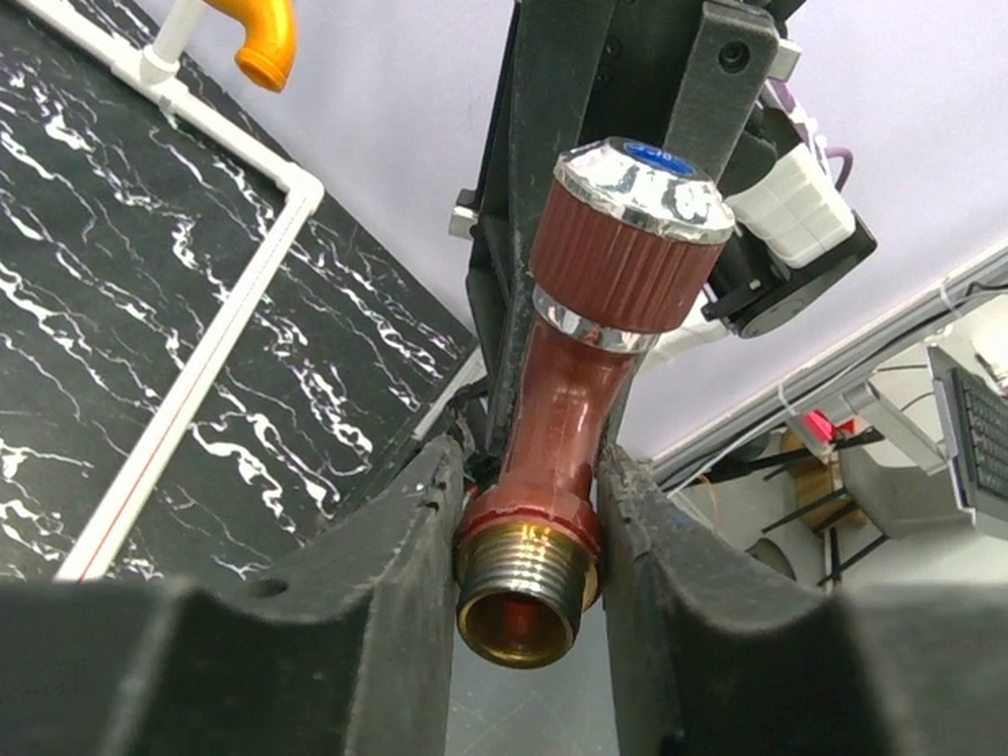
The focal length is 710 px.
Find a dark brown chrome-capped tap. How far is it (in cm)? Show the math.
Position in the image: (634, 231)
Endpoints: (476, 650), (661, 151)
Apparent size = √((661 − 476)² + (650 − 151)²) = 532 px
Real size ≈ 9.8 cm
Depth = focal length × real size / apparent size = 710 × 9.8 / 532 = 13.1 cm
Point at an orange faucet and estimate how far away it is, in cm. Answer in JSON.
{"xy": [244, 4], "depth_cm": 25.7}
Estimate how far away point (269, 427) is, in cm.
61.7
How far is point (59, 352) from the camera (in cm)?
52.5
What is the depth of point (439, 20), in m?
0.765
